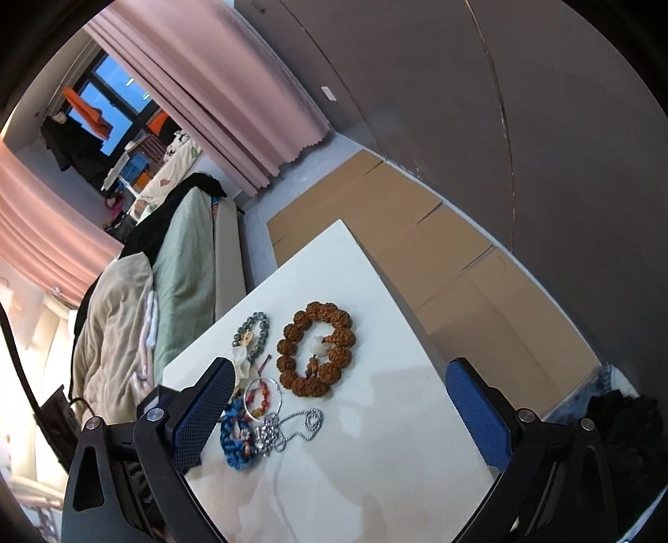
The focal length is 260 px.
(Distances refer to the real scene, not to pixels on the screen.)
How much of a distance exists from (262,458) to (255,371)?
101 millimetres

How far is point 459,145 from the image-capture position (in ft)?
1.646

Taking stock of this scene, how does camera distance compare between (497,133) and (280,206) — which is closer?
(497,133)

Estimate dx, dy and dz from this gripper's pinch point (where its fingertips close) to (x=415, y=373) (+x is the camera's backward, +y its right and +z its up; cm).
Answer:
(-5.7, 5.9, -3.0)

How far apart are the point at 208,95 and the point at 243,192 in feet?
2.353

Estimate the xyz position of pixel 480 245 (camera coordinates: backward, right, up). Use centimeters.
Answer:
(-66.4, 41.6, 12.1)

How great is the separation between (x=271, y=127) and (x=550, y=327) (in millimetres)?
1645

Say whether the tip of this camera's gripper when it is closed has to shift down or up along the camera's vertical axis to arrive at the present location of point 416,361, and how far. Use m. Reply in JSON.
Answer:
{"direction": "down", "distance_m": 0.022}

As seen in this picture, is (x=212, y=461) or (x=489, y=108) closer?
(x=212, y=461)

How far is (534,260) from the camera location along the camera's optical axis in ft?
1.630

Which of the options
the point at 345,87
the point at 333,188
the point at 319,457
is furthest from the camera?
the point at 333,188

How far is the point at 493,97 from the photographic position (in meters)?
0.283

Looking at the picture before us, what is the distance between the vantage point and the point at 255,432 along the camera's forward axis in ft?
0.775

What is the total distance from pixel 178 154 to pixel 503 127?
1.730m

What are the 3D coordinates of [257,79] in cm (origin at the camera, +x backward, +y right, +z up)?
(-104.6, -44.8, 116.6)

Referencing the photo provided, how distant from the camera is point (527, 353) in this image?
1.548ft

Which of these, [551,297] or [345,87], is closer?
[551,297]

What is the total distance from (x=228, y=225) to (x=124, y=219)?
1.068 metres

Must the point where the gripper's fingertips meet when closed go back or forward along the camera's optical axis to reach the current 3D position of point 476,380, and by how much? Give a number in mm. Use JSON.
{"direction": "back", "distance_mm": 46}

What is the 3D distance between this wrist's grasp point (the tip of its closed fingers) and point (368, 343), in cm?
9.7

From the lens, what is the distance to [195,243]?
83.6 centimetres

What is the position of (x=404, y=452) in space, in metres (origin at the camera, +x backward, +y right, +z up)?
(-0.160, 0.050, -0.124)

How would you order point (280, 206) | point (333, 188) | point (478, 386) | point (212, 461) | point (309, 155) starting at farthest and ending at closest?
point (309, 155) → point (280, 206) → point (333, 188) → point (212, 461) → point (478, 386)

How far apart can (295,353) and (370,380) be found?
0.302ft

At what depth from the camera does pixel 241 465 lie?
213mm

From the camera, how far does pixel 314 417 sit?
0.215 m

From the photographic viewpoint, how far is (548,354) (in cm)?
43.8
